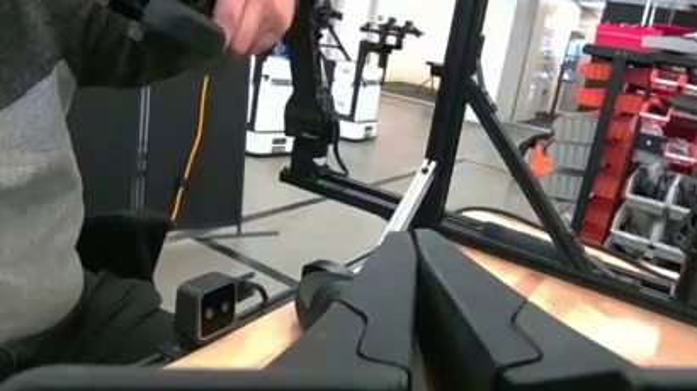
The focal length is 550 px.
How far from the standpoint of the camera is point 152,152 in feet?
7.510

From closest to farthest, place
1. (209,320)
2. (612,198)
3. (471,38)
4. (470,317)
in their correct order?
1. (470,317)
2. (209,320)
3. (471,38)
4. (612,198)

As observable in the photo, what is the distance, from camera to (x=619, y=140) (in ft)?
7.851

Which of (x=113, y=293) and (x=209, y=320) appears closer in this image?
(x=209, y=320)

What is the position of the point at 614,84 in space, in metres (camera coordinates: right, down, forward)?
(1.175, -0.493, 2.361)

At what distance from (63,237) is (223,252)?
1.882 metres

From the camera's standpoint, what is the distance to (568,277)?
0.724 meters

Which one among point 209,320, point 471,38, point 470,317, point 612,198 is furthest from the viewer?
point 612,198

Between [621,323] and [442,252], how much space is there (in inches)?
25.00

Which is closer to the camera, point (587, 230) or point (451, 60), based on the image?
point (451, 60)

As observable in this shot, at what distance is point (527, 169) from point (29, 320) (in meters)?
0.634

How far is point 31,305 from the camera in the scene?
598 millimetres

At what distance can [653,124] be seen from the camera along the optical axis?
2228 mm

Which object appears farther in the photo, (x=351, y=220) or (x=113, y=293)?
(x=351, y=220)

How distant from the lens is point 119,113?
2.115 metres

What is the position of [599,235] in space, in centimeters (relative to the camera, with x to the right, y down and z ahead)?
(111.4, 17.5, 242.2)

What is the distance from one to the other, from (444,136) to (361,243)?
211.8 centimetres

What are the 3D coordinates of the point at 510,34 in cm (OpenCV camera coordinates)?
(147.1, -145.7, 483.6)

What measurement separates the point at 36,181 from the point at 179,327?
0.242 metres

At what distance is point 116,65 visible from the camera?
0.588 meters

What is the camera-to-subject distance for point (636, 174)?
2.229 metres

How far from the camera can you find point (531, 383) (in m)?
0.053

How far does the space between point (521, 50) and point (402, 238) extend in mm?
5139
